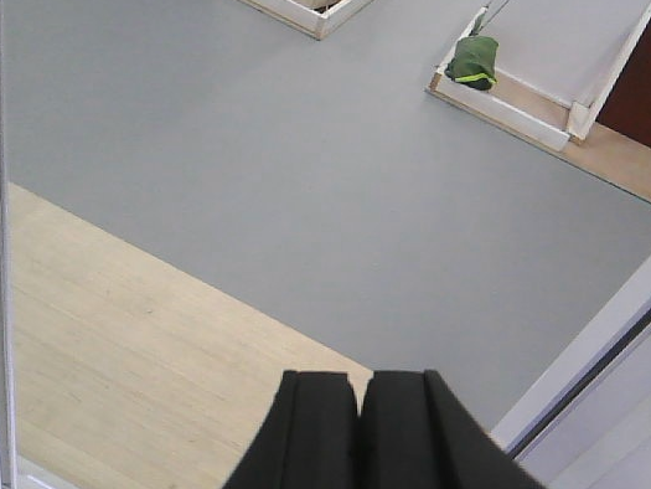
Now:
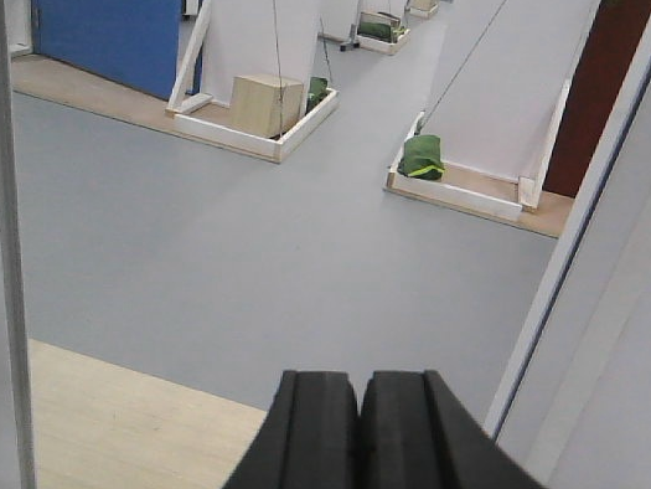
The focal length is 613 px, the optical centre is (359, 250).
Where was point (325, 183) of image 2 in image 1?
[365, 72]
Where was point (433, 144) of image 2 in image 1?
[489, 49]
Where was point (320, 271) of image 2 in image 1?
[343, 171]
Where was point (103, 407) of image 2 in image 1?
[98, 280]
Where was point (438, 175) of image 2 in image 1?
[487, 86]
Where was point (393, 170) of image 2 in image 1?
[440, 71]
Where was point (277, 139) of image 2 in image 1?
[321, 12]
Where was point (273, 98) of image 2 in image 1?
out of view
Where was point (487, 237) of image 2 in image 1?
[525, 164]
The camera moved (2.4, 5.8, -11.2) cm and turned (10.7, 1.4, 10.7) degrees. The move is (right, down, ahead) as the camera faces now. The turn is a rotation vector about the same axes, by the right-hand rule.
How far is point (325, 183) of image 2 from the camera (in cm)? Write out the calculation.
Match in image 1: (365, 72)
Lens distortion: small
Without the rotation = (365, 72) rotated by (-10.7, -1.4, -10.7) degrees = (329, 194)
Disparity in y = 194 - 183 = 11 px
Pixels from centre = 194 - 250 = -56 px
Depth = (focal length * move down - pixels from centre * move ahead) / disparity = (613 * 5.8 - (-56) * (-11.2)) / 11 = (3555.4 - 627.2) / 11 = 2928.2 / 11 = 266.2 cm
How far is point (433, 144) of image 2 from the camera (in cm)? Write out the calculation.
Match in image 1: (489, 49)
Lens distortion: small
Without the rotation = (489, 49) rotated by (-10.7, -1.4, -10.7) degrees = (441, 152)
Disparity in x = 441 - 433 = 8 px, too small to triangulate
Depth: about 287.5 cm
